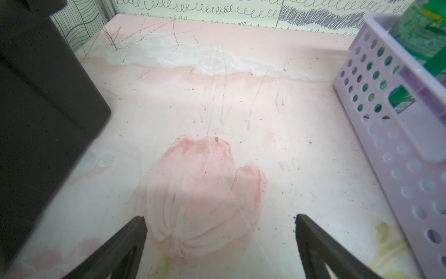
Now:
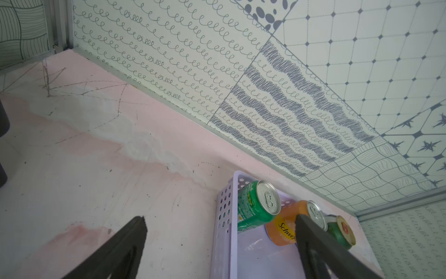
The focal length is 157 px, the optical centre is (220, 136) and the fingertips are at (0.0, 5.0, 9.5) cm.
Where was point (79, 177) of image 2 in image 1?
[167, 100]
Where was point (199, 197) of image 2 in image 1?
[307, 92]
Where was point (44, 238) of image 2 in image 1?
[159, 153]
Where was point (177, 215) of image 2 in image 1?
[288, 114]
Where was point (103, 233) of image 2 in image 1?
[211, 142]
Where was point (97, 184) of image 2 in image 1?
[185, 102]
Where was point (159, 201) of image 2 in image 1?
[257, 105]
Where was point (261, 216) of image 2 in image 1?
out of view
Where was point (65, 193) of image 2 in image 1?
[161, 115]
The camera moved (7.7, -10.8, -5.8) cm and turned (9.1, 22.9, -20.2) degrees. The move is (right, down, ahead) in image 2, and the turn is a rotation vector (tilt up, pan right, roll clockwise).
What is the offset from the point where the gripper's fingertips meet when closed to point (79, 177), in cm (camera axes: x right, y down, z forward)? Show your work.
Same point in image 1: (167, 100)
Lens distortion: small
With the camera's turn undone = (167, 100) rotated by (-9.1, -22.9, 20.2) degrees = (103, 89)
Disparity in y = 89 - 177 = -88 px
Pixels from centre = 89 - 136 = -47 px
Depth = (focal length · move down - pixels from centre · move ahead) / disparity = (157 · (-10.8) - (-47) · (-5.8)) / (-88) = (-1695.6 - 272.6) / (-88) = -1968.2 / (-88) = 22.4 cm
Right of the camera ≈ -20.1 cm
Down from the camera ≈ 5.5 cm
Offset = (right, down, depth) - fingertips = (-20.1, 5.5, 22.4) - (0.0, 5.0, 9.5) = (-20.1, 0.5, 12.9) cm
If I closed now, would that point be between the fingertips? no
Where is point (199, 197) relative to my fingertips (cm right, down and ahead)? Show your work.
Same point in image 1: (307, 92)
Lens distortion: small, but non-square pixels can throw off triangulation
Depth ≈ 32.1 cm
Right of the camera ≈ -4.3 cm
Down from the camera ≈ 11.8 cm
Offset = (right, down, depth) - fingertips = (-4.3, 11.8, 32.1) - (0.0, 5.0, 9.5) = (-4.3, 6.8, 22.6) cm
If I closed now, would that point be between the fingertips? no
